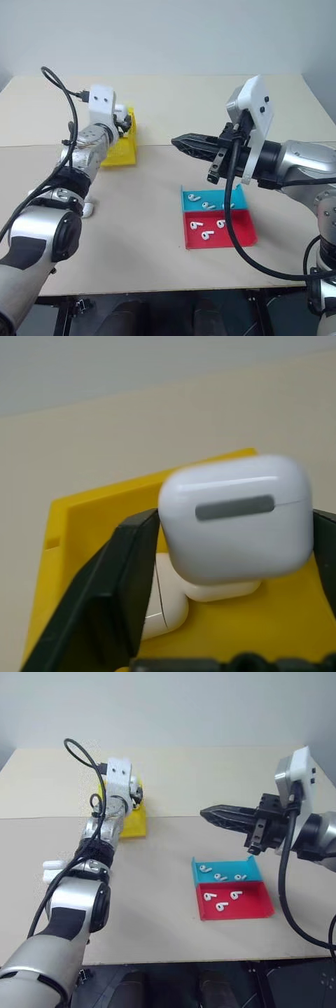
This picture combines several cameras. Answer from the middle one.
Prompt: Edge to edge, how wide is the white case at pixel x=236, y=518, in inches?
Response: approximately 1.9 inches

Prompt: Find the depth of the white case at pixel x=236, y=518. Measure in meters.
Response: approximately 0.086 meters

